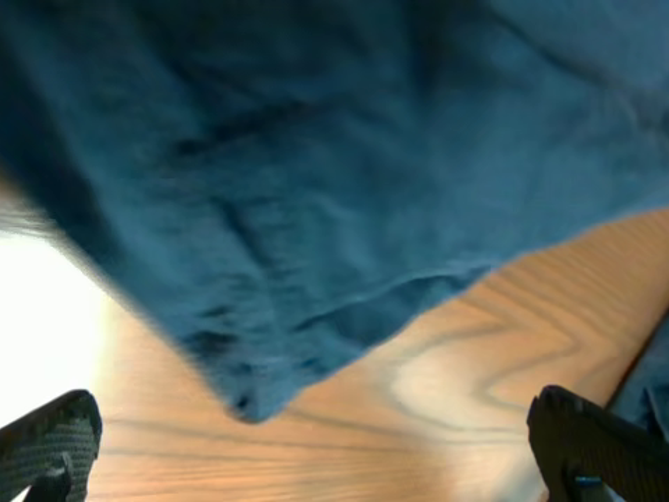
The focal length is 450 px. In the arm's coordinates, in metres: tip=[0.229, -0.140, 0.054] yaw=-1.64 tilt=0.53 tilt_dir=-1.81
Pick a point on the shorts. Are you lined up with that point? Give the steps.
Shorts: pixel (286, 237)
Going straight down, the gripper lands at: (210, 267)
Error right in the image ≈ 0.028 m
Error up in the image ≈ 0.003 m
Image right, in the arm's axes = (cos(yaw), sin(yaw)) = (cos(-1.64), sin(-1.64)) = (-0.069, -0.998)
Image up, in the arm's axes = (-sin(yaw), cos(yaw)) = (0.998, -0.069)
Move = error right × image right + error up × image up = 0.028 × (-0.069, -0.998) + 0.003 × (0.998, -0.069) = (0.001, -0.028) m
Goal = tip + move = (0.229, -0.140) + (0.001, -0.028) = (0.230, -0.168) m
Length of the move = √(0.001² + (-0.028)²) = 0.028 m
Lined up (within 0.02 m)? 0.028 ≥ 0.02, so no
